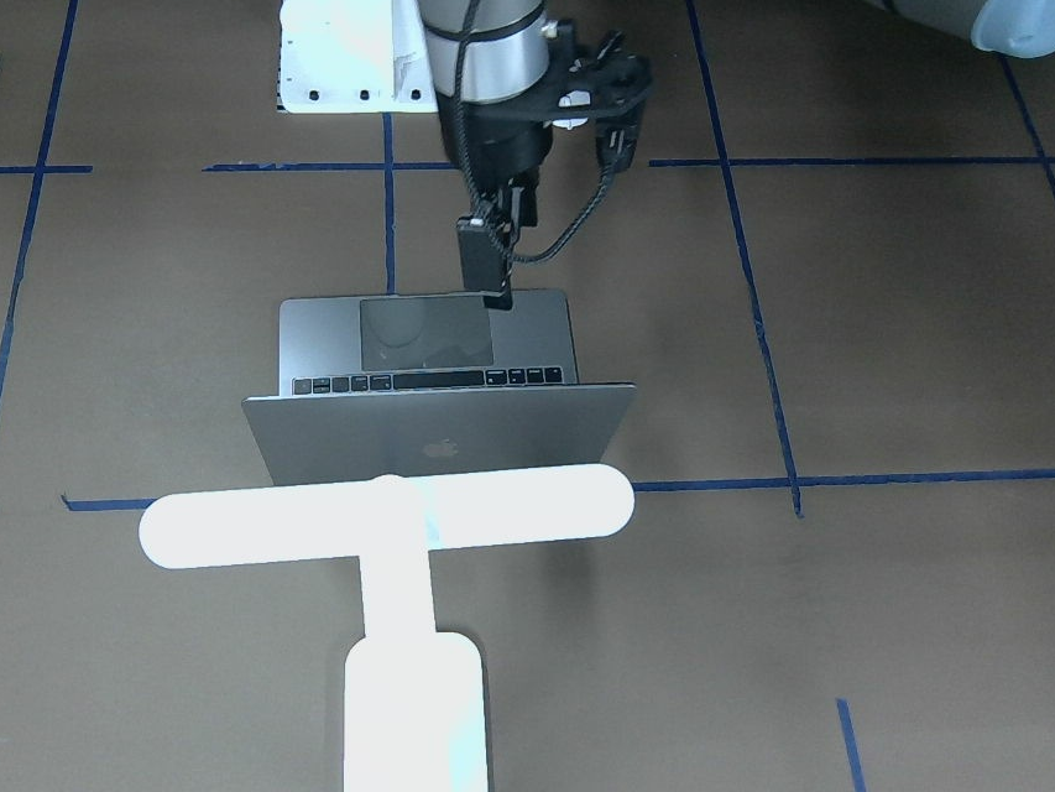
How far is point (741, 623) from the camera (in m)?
0.800
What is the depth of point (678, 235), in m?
0.974
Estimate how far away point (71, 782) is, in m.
0.722
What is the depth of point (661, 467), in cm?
85.8
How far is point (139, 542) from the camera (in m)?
0.467
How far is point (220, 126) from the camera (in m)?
1.012
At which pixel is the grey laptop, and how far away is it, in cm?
(387, 383), 87.5 cm
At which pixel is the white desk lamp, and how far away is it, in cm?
(416, 736), 42.7 cm
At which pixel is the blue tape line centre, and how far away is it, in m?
(390, 219), 0.965 m
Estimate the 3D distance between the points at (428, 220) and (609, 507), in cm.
56.3
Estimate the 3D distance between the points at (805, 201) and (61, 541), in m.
0.891
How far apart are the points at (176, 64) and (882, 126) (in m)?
0.876
